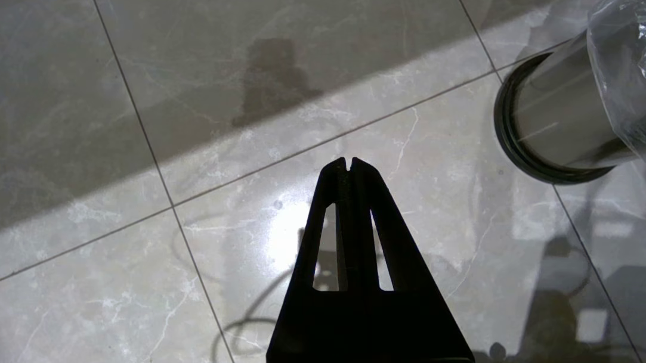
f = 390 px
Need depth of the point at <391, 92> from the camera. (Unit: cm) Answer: It's about 68.4 cm away.
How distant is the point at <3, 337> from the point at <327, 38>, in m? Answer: Close to 0.739 m.
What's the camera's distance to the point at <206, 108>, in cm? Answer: Somewhere near 67.4 cm.
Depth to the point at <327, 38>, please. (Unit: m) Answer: Maybe 0.697 m.
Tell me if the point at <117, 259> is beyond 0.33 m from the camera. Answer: yes
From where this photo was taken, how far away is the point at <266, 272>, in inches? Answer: Looks like 25.0 in.
